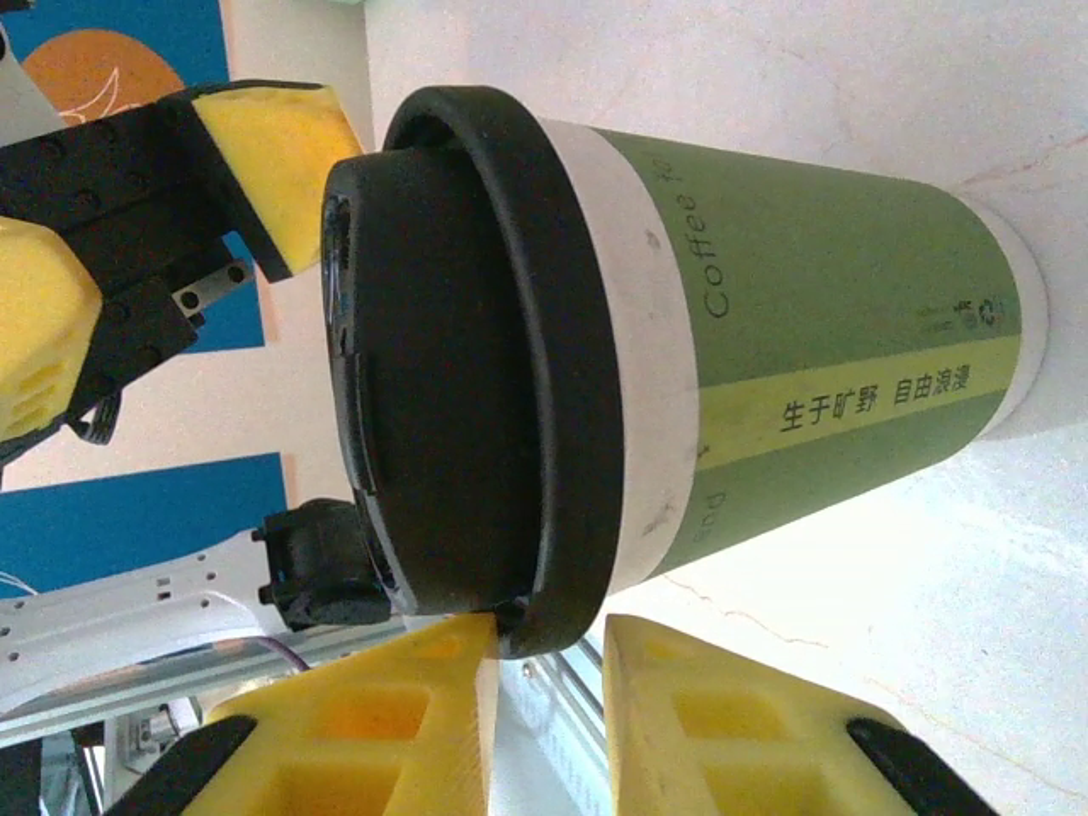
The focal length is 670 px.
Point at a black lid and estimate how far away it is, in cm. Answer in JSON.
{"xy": [473, 349], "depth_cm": 7.7}
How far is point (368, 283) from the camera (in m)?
0.075
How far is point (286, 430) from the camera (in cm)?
76.6
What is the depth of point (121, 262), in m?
0.201
